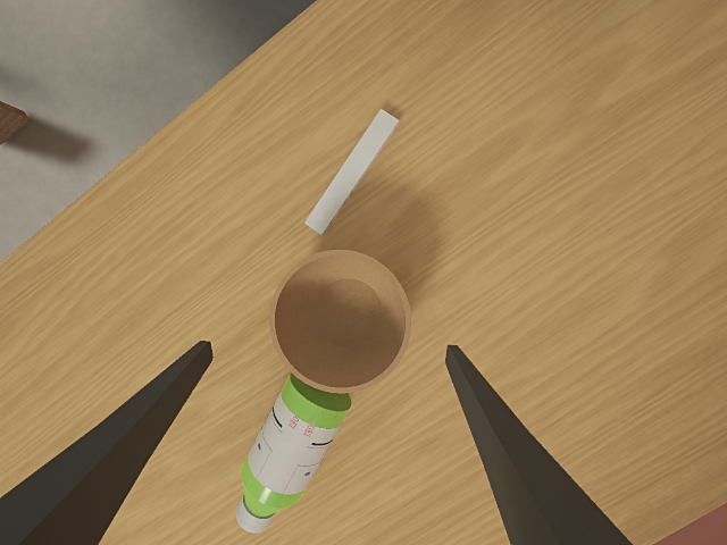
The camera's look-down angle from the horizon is 84 deg.
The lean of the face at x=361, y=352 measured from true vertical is 42 deg.
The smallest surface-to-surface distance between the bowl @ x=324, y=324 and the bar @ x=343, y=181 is 29 mm.
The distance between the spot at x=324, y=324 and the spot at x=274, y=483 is 121 mm.
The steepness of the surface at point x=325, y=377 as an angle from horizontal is 82 deg.
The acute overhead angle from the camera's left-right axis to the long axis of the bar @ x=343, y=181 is 55 deg.
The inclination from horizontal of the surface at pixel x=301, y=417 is 4 deg.
